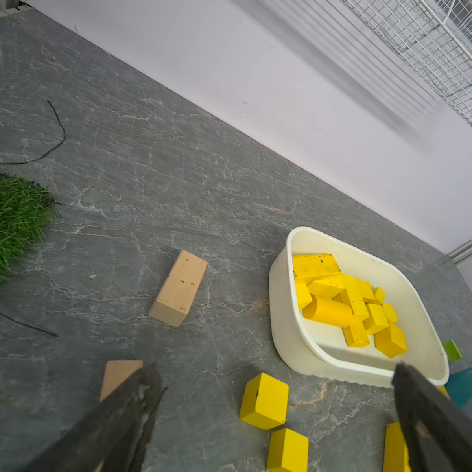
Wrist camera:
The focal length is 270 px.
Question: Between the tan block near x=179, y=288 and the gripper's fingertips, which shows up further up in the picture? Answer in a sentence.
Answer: In the picture, the tan block near x=179, y=288 appears further up.

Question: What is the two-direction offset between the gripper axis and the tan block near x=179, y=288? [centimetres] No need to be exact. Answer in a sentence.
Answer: The sideways and vertical offset from the gripper's axis to the tan block near x=179, y=288 is 8 cm to the left and 6 cm down.

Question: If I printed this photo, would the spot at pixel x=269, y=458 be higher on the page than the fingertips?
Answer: No.

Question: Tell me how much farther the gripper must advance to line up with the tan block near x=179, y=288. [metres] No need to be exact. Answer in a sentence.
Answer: Along where the gripper points, the separation between its tips and the tan block near x=179, y=288 is 0.13 m.

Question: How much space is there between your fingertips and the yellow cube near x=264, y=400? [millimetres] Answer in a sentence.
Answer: The distance from the fingertips to the yellow cube near x=264, y=400 is 152 mm.

